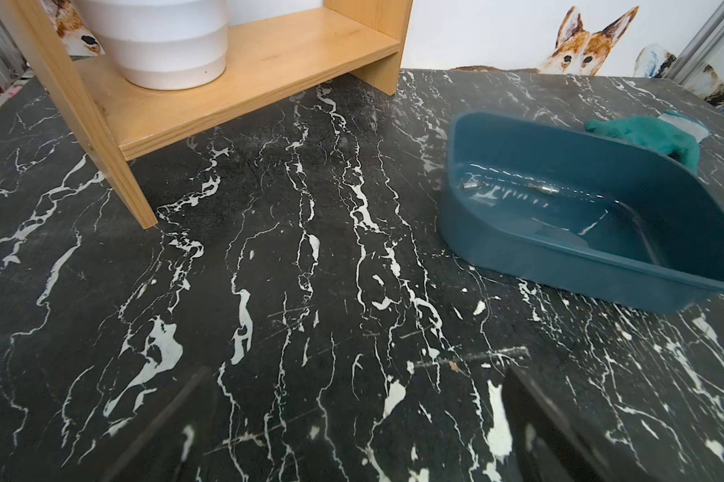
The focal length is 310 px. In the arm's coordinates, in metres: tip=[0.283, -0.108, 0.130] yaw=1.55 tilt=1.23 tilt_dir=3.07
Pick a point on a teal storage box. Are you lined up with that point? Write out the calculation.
Teal storage box: pixel (569, 209)
Spot straight below the gripper: (336, 447)
Gap right in the image ≈ 0.247 m
Gap up in the image ≈ 0.200 m
Image right, in the arm's axes = (cos(yaw), sin(yaw)) = (cos(1.55), sin(1.55)) = (0.021, 1.000)
Image up, in the arm's axes = (-sin(yaw), cos(yaw)) = (-1.000, 0.021)
Move = gap right × image right + gap up × image up = 0.247 × (0.021, 1.000) + 0.200 × (-1.000, 0.021) = (-0.195, 0.251) m
Target = tip + move = (0.283, -0.108) + (-0.195, 0.251) = (0.088, 0.143) m
Distance to move = √((-0.195)² + 0.251²) = 0.318 m
Lined up (within 0.02 m)? 0.318 ≥ 0.02, so no
